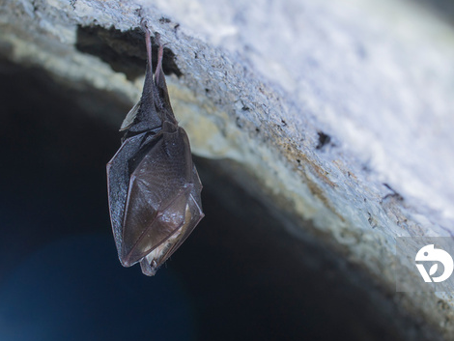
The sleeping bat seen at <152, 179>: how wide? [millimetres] About 28 mm, judging by the image.
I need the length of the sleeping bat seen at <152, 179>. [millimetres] Probably 75 mm.
